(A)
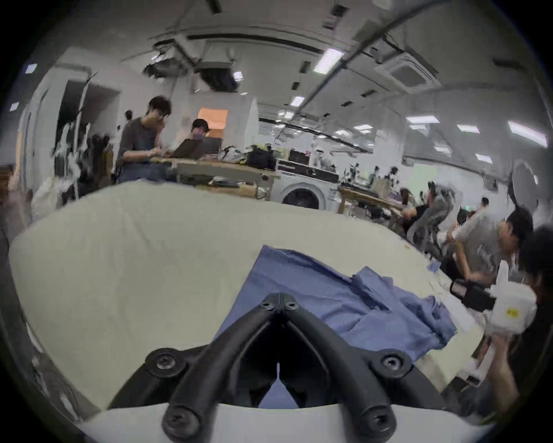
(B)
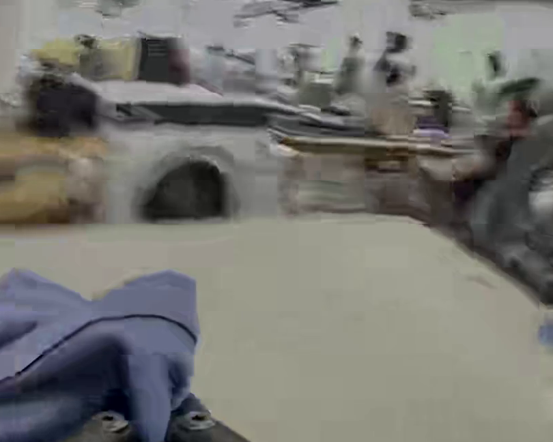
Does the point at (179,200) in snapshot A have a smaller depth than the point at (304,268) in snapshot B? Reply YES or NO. YES
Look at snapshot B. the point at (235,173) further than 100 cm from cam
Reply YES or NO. YES
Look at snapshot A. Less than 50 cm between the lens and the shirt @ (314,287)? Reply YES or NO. YES
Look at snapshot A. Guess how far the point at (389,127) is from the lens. 480.5 cm
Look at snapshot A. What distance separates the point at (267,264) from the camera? 40.8 cm
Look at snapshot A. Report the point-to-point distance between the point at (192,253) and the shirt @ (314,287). 31.6 cm
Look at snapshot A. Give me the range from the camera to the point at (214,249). 42.8 cm
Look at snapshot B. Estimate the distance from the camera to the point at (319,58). 637.3 cm
